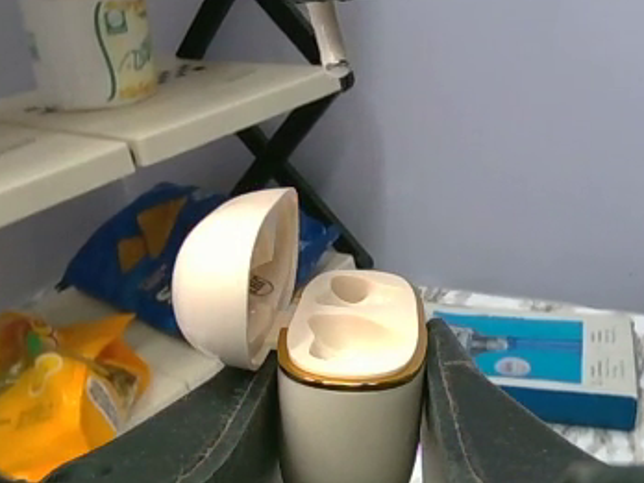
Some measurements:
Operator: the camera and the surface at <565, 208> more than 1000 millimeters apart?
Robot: no
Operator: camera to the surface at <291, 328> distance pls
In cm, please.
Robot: about 11.4 centimeters
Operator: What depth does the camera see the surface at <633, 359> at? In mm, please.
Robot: about 557 millimeters
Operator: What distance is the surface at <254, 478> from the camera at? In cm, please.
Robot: about 10.2 centimeters
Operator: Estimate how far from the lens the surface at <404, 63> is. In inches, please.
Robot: about 28.1 inches
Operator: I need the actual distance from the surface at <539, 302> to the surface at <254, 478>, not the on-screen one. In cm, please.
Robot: about 65.8 centimeters
